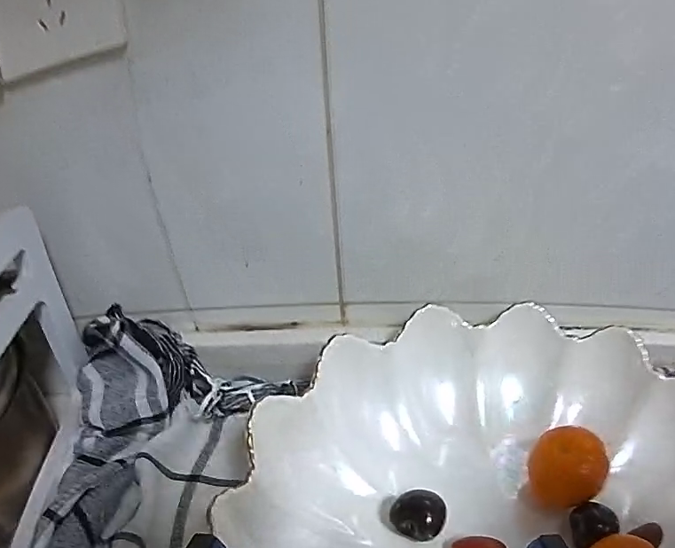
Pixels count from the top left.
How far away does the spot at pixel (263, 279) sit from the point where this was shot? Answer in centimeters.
35.4
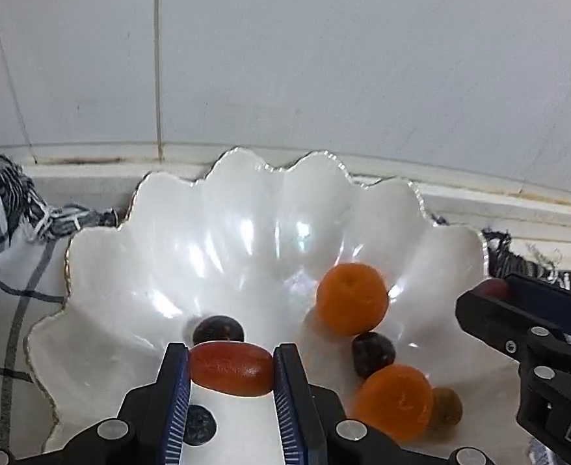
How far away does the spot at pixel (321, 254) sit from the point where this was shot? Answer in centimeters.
28.8
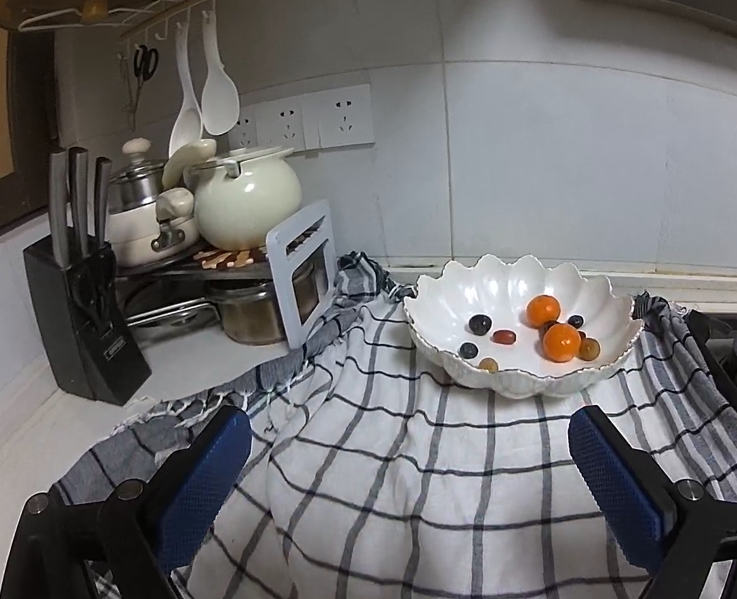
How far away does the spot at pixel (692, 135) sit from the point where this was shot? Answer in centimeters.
38.7
